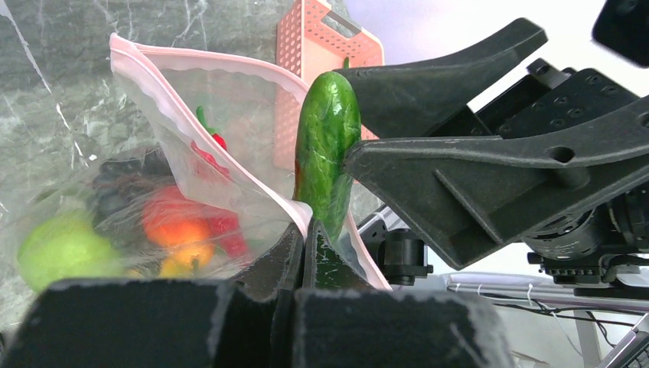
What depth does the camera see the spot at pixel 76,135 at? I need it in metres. 0.351 m
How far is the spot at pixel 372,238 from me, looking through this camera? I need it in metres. 0.646 m
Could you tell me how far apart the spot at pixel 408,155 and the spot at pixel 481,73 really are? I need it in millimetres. 88 mm
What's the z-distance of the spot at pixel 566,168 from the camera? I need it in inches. 4.9 in
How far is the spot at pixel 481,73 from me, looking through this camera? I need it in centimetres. 17.5 cm
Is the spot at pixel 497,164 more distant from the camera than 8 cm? Yes
